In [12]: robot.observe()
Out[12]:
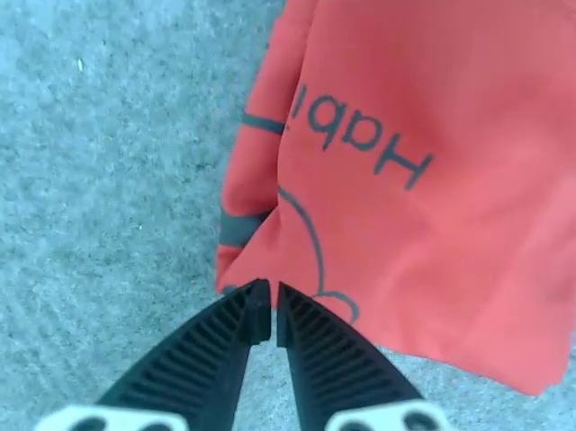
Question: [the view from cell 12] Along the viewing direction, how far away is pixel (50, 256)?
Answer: Maybe 6.6 inches.

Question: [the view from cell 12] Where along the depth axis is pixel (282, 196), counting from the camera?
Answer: Maybe 6.4 inches.

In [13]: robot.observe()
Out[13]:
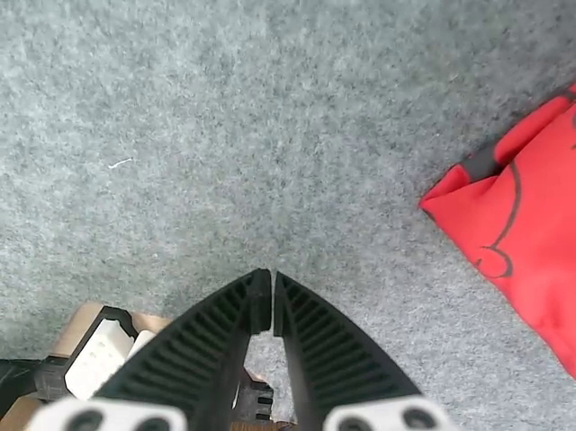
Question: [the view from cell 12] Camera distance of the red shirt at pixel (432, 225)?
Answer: About 6.6 inches.

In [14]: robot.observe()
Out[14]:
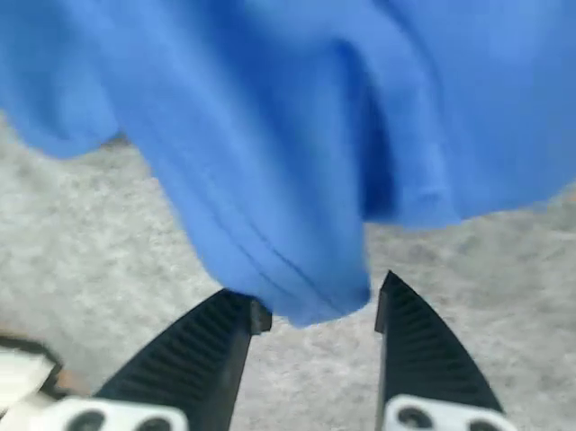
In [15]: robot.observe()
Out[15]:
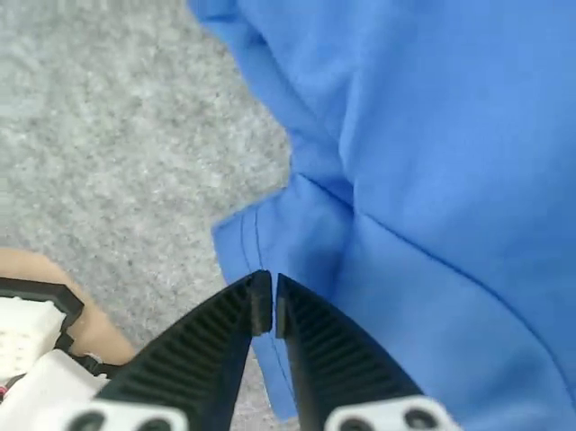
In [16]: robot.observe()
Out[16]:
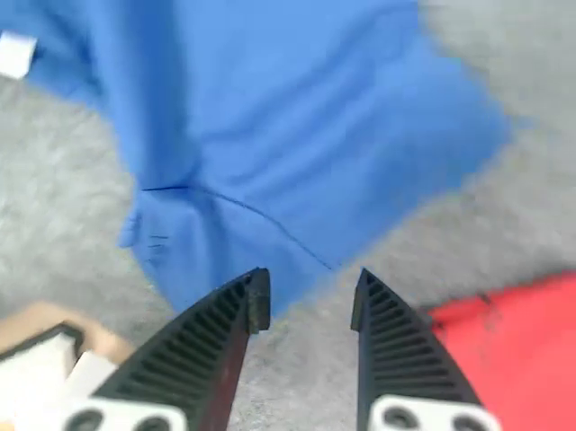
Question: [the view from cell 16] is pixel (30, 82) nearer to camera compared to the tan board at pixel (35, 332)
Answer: yes

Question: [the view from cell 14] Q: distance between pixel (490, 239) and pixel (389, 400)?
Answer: Looks like 3.0 inches.

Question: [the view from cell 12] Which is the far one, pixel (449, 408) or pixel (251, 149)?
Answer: That would be pixel (449, 408).

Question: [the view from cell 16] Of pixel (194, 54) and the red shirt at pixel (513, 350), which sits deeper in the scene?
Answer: The red shirt at pixel (513, 350).

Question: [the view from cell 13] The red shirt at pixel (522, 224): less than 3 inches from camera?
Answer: no

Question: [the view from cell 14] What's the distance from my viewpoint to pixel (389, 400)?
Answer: Close to 3.1 inches.

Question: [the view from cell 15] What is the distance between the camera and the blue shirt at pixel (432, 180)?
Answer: 4.6 inches, roughly.

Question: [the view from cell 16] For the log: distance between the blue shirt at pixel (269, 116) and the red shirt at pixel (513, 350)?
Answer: Best guess: 8.3 inches.

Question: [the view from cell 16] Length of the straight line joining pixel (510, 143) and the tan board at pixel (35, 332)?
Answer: About 12.1 inches, straight-line.

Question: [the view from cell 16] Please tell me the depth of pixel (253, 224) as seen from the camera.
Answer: The depth is 9.4 inches.

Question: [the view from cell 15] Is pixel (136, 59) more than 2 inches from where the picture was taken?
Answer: yes

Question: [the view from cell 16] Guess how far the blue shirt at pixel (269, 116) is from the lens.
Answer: Depth: 8.6 inches.

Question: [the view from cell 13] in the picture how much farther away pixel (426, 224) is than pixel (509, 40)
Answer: Looks like 1.6 inches.

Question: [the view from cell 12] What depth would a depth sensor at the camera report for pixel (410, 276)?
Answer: Close to 6.8 inches.

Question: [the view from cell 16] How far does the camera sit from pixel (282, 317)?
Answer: Somewhere near 10.3 inches.

